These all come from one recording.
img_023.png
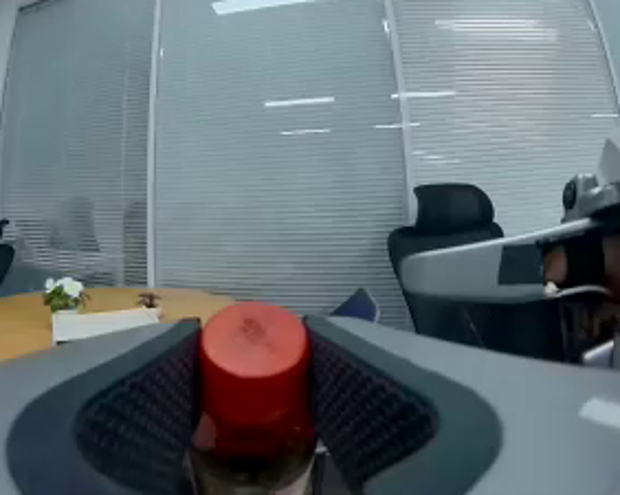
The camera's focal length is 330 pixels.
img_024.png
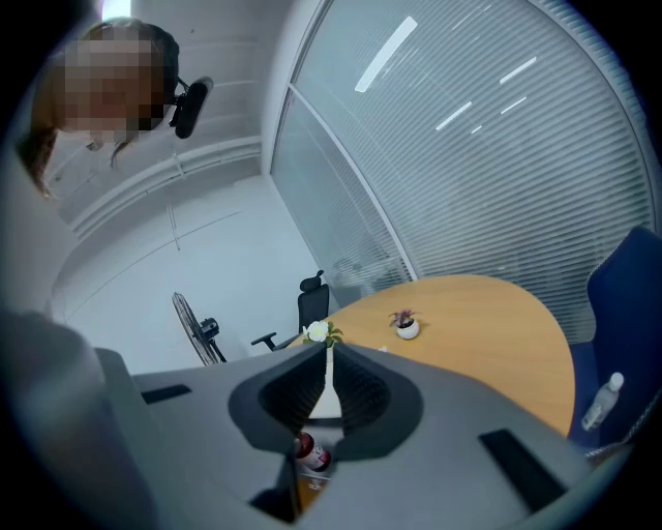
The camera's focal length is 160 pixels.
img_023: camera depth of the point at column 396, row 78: 1.27 m
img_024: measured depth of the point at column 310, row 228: 1.51 m
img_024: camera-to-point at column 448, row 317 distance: 0.38 m
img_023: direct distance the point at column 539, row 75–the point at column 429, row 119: 0.59 m
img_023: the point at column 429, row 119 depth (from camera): 1.28 m
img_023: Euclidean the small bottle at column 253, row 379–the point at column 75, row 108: 1.83 m
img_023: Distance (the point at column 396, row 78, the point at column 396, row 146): 0.29 m
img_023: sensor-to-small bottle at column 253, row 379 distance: 0.10 m
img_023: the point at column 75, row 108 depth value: 1.32 m
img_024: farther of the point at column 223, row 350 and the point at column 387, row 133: the point at column 223, row 350
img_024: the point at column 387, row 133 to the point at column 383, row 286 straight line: 0.90 m
